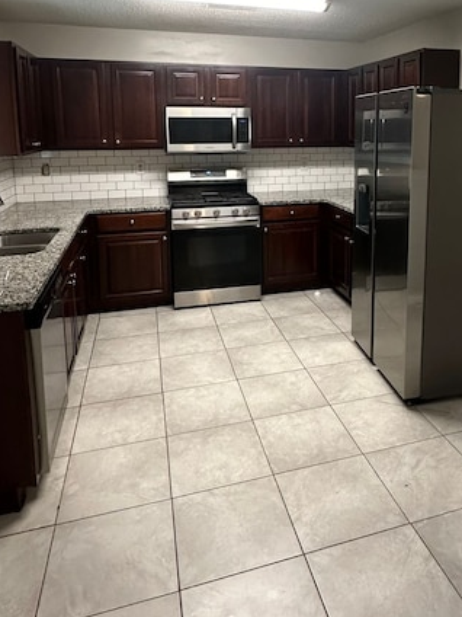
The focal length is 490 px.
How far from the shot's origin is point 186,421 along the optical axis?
296 cm

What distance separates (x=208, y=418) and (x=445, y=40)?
3.10m

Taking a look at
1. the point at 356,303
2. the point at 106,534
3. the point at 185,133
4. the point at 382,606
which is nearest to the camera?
the point at 382,606

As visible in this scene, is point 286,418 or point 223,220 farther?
point 223,220

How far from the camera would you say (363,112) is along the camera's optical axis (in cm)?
297

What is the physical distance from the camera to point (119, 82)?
408 centimetres

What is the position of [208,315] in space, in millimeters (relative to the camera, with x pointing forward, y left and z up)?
(4358, 162, 2)

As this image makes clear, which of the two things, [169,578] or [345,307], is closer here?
[169,578]

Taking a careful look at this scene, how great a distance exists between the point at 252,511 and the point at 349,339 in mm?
1746

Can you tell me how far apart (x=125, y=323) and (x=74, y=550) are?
2.19 m

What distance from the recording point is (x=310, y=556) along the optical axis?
2080 millimetres

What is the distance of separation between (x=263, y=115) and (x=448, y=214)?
2.44 m

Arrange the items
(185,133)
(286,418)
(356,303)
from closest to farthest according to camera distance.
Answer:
(286,418)
(356,303)
(185,133)

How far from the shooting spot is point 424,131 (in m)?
2.33

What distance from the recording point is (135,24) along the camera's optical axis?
3.91m

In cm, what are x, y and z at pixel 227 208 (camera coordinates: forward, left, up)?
(423, 2, 90)

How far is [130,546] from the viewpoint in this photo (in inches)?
87.8

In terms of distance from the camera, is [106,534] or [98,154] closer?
[106,534]

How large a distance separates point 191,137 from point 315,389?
2.45m

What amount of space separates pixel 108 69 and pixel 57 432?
2.89 metres

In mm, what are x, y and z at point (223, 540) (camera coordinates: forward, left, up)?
(2200, 1, -853)

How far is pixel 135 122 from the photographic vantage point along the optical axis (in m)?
4.22

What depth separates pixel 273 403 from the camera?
3037mm
